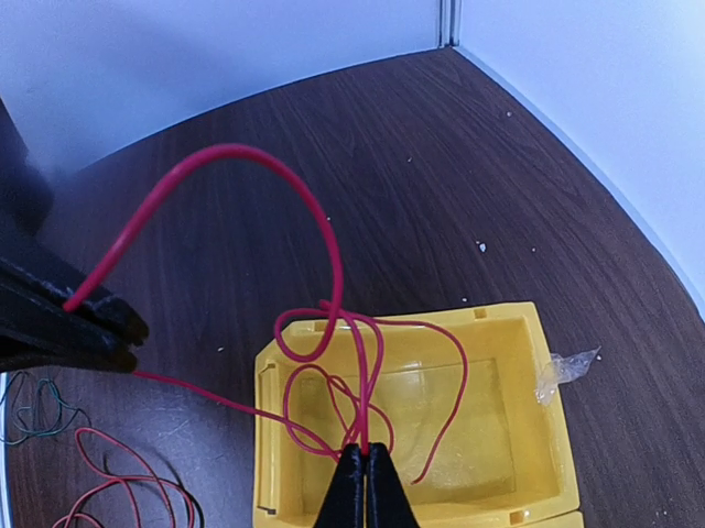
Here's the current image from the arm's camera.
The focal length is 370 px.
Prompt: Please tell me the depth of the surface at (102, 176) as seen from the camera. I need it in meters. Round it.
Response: 0.43

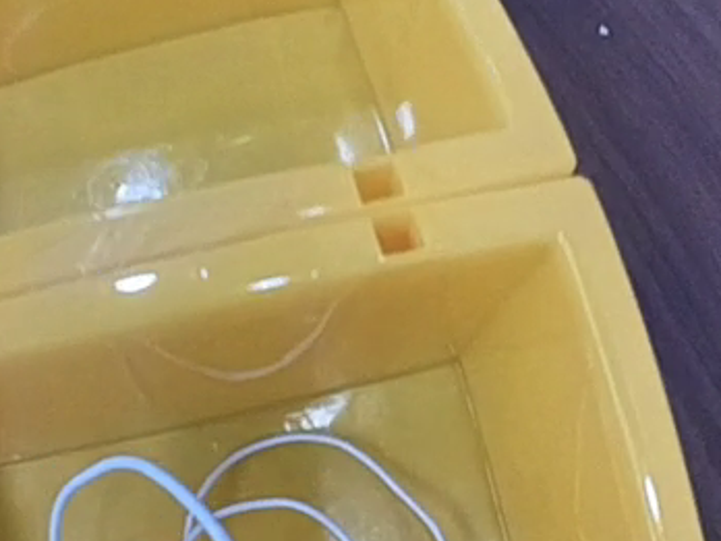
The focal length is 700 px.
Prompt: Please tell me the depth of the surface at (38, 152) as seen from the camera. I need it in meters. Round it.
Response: 0.19

